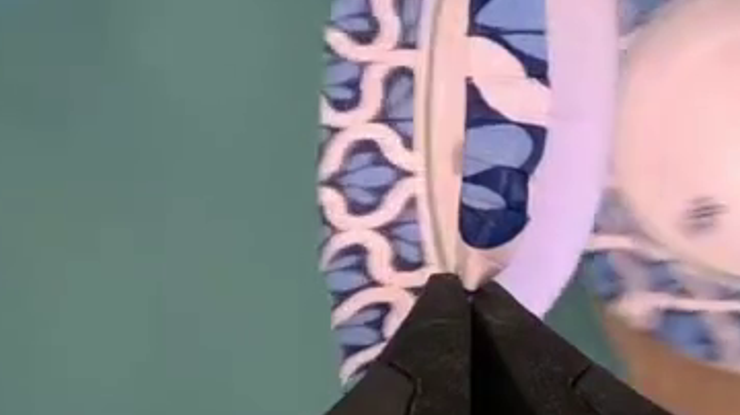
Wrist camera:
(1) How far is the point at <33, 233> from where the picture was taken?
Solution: About 52.5 cm.
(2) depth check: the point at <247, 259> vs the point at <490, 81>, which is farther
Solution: That's the point at <247, 259>.
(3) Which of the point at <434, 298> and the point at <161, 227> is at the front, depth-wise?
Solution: the point at <434, 298>
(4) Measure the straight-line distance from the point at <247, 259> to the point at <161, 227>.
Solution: Close to 7.7 cm.
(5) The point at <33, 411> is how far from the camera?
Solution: About 49.4 cm.
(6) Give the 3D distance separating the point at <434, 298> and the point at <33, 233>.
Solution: About 50.8 cm apart.
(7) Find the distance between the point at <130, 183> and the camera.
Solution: Roughly 49.2 cm.
